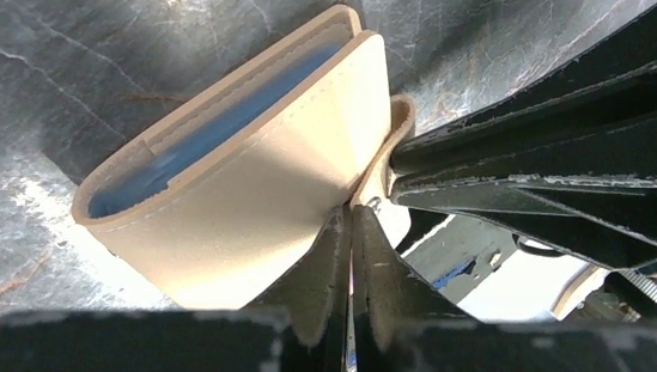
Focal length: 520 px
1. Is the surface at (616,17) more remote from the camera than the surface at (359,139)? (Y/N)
Y
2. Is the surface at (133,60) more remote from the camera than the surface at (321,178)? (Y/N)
N
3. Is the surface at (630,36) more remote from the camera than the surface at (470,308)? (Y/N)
N
